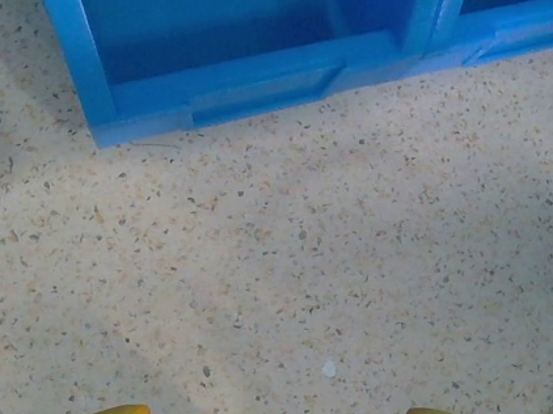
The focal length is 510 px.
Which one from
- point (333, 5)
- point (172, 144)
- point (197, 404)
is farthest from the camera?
point (333, 5)

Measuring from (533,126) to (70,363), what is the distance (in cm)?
29.2

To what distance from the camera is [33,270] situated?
0.785 ft

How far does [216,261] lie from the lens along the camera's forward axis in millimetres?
258

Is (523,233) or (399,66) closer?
(399,66)

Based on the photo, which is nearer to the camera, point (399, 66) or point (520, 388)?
point (399, 66)

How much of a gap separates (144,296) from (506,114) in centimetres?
23.3

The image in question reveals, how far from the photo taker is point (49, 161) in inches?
9.83

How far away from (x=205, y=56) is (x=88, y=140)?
74 millimetres

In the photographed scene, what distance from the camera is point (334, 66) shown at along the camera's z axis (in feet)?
0.758

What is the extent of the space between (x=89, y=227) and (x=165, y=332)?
6.3 centimetres

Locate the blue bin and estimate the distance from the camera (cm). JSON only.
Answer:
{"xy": [232, 92], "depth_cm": 22.1}

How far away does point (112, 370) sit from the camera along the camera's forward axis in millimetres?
238

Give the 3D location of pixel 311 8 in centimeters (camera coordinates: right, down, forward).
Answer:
(1.9, -10.8, 28.9)

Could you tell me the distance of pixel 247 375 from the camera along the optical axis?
0.824 ft

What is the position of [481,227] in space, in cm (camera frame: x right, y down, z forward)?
(11.8, 1.2, 29.3)

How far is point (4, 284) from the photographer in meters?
0.235

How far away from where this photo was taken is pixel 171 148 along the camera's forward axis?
0.264 meters
